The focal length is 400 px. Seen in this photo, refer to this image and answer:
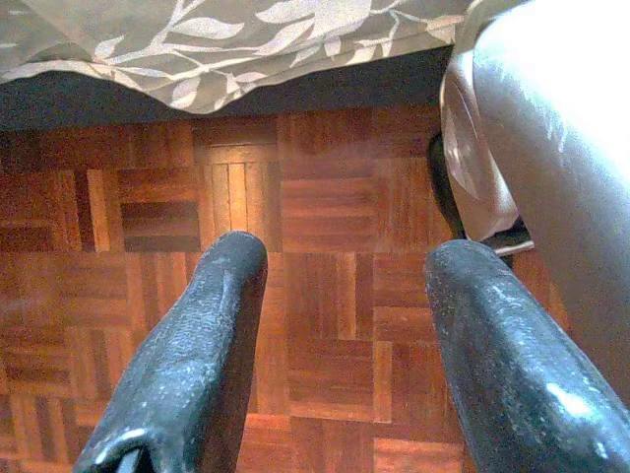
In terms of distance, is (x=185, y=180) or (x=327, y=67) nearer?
(x=327, y=67)

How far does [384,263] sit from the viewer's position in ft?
1.866

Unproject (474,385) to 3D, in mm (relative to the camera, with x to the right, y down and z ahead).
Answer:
(30, 27, 74)

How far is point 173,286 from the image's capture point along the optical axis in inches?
25.07

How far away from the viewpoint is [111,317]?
26.20 inches

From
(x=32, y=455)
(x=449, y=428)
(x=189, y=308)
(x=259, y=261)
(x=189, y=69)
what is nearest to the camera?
(x=189, y=308)

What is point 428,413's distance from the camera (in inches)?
23.42

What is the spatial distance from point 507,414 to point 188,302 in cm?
5.4

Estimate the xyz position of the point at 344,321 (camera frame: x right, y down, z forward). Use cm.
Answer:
(4.8, 12.5, 59.5)

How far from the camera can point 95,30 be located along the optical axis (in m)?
0.203

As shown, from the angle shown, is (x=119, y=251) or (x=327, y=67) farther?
(x=119, y=251)

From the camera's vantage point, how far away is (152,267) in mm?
639

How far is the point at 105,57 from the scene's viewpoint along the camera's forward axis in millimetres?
222

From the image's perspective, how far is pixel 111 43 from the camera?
21.2 cm

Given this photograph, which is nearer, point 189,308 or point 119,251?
point 189,308

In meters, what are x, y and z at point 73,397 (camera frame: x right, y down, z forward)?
(-0.419, 0.282, 0.707)

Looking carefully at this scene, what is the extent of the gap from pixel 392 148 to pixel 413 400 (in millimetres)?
371

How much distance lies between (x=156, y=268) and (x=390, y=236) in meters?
0.369

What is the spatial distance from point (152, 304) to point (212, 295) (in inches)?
25.02

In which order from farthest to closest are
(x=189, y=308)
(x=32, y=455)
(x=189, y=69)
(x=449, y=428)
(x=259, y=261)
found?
(x=32, y=455), (x=449, y=428), (x=189, y=69), (x=259, y=261), (x=189, y=308)

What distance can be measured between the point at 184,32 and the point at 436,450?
0.637 m

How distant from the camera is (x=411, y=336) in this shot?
57.9cm

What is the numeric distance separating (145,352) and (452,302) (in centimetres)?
6.1
